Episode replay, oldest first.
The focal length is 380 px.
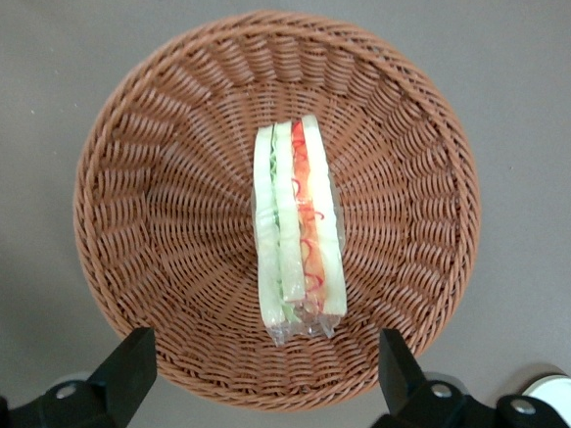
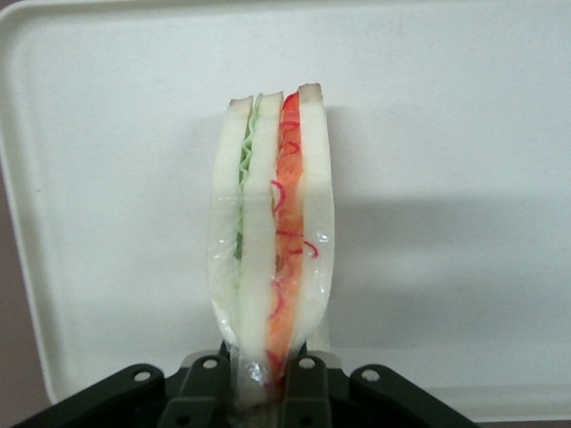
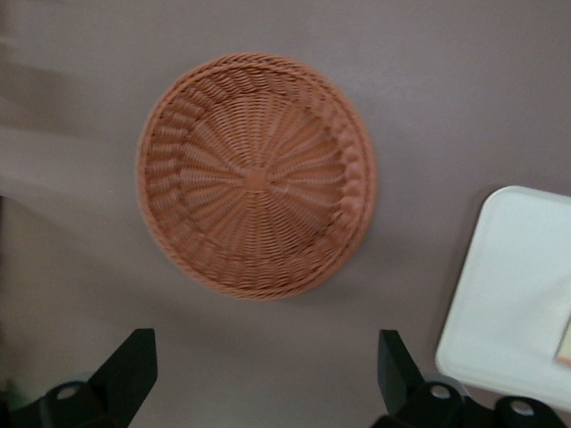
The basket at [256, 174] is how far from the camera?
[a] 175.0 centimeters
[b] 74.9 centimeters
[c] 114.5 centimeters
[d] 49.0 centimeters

d

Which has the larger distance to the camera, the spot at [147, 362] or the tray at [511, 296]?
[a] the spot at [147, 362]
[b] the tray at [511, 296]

b

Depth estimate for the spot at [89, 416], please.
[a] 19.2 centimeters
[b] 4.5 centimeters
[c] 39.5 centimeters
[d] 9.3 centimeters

d

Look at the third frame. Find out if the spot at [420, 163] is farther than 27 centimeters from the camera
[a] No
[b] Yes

b

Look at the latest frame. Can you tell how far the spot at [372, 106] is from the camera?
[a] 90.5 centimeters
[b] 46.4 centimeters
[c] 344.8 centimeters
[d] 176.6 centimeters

b

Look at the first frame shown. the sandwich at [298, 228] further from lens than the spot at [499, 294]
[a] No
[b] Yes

a

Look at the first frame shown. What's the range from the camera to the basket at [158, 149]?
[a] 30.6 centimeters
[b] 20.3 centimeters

a

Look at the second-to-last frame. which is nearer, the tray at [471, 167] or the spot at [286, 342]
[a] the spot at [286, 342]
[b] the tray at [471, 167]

a

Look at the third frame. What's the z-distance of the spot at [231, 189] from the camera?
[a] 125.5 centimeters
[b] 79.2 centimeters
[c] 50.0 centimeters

c

